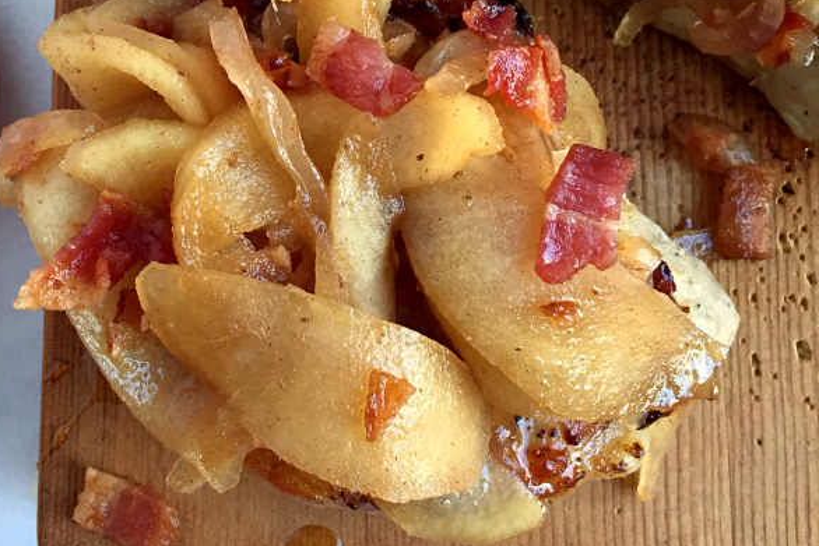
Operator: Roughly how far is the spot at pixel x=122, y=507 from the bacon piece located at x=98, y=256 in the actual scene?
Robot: 75 mm
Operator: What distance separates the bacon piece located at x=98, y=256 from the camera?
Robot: 301 mm
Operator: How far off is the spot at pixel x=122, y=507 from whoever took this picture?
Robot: 350 mm
